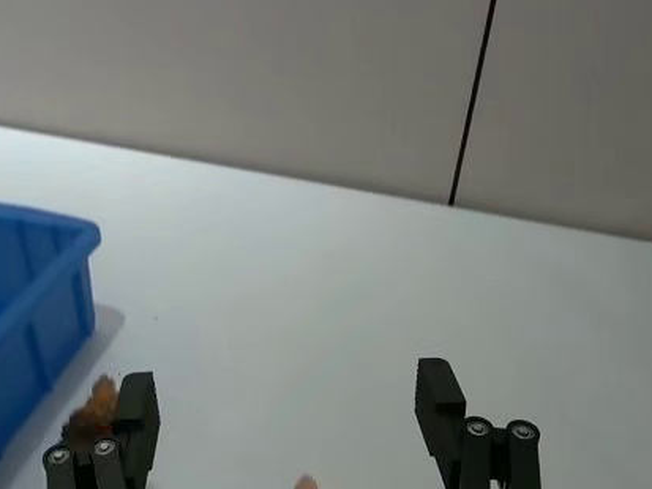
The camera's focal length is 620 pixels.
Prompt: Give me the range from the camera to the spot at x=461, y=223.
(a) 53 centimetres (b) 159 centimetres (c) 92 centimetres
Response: (a)

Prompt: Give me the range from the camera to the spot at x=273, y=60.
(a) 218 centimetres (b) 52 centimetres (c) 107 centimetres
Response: (b)

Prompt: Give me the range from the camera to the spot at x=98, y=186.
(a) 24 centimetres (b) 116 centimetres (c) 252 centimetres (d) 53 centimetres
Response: (d)

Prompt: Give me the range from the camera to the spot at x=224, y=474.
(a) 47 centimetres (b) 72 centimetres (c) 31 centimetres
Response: (c)

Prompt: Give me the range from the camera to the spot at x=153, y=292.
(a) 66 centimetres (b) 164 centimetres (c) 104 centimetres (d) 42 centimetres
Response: (d)

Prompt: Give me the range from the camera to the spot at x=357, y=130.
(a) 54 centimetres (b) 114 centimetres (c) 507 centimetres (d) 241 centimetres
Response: (a)

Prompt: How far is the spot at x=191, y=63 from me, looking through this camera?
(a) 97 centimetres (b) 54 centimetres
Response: (b)

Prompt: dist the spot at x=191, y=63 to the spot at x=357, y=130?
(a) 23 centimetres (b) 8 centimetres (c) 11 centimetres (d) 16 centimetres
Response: (d)

